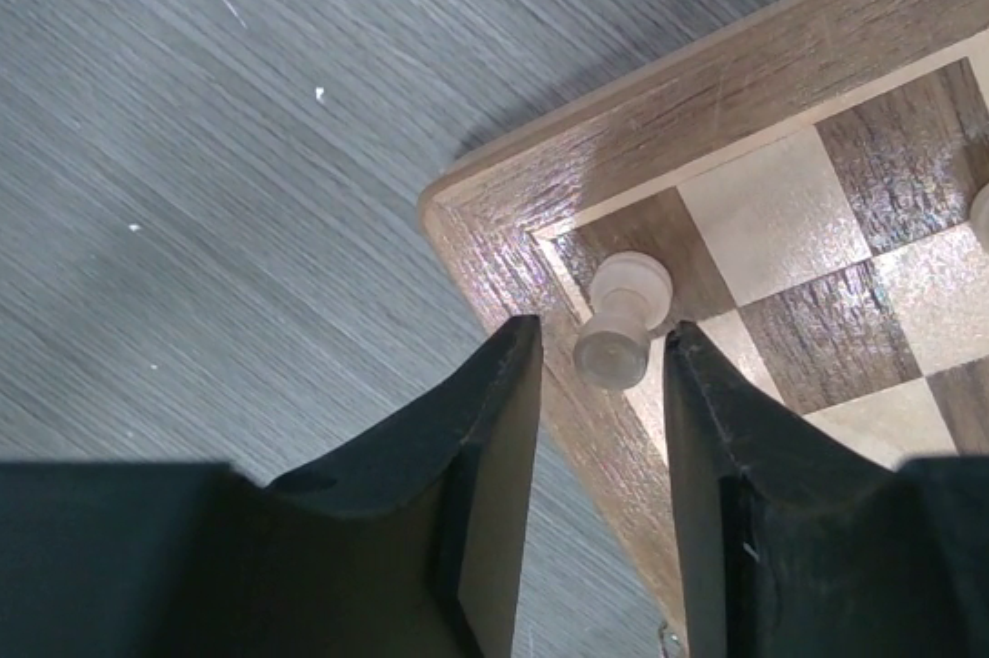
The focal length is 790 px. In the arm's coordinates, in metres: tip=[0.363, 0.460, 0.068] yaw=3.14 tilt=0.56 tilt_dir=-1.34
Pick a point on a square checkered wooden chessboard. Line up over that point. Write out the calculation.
Square checkered wooden chessboard: at (844, 286)
Where the gripper would land: (596, 326)
Error right in the image ≈ 0.048 m
Error up in the image ≈ 0.001 m
Image right, in the arm's axes = (cos(yaw), sin(yaw)) = (cos(3.14), sin(3.14)) = (-1.000, 0.002)
Image up, in the arm's axes = (-sin(yaw), cos(yaw)) = (-0.002, -1.000)
Move = error right * image right + error up * image up = 0.048 * (-1.000, 0.002) + 0.001 * (-0.002, -1.000) = (-0.048, -0.001) m
Target = tip + move = (0.363, 0.460) + (-0.048, -0.001) = (0.315, 0.459) m
Distance to move = sqrt((-0.048)^2 + (-0.001)^2) = 0.048 m
Already lined up (within 0.02 m)? 0.048 >= 0.02, so no
